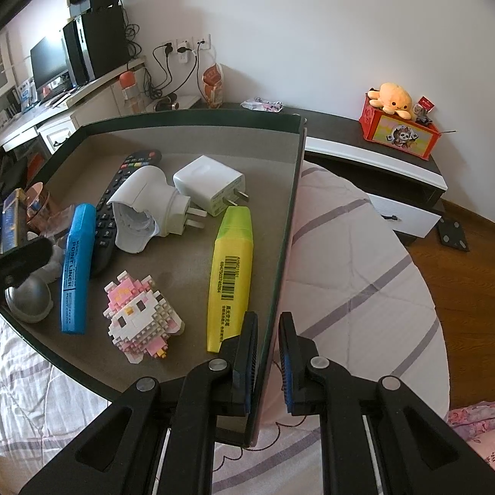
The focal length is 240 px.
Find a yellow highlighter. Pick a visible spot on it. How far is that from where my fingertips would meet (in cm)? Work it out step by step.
Where the fingertips would meet: pixel (267, 325), depth ≈ 12.9 cm
Yellow highlighter: pixel (233, 251), depth ≈ 14.9 cm
Forward = object depth − fingertip depth = 14.9 − 12.9 = 2.0 cm
Right of the fingertips ≈ -2.2 cm
Down from the fingertips ≈ -4.2 cm
Total distance = √(forward² + right² + down²) = √(2.0² + (-2.2)² + (-4.2)²) = 5.1 cm
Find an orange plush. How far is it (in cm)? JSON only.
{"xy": [392, 98], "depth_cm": 64.0}
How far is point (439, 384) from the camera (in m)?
0.120
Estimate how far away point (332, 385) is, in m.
0.064
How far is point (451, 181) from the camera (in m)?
1.029
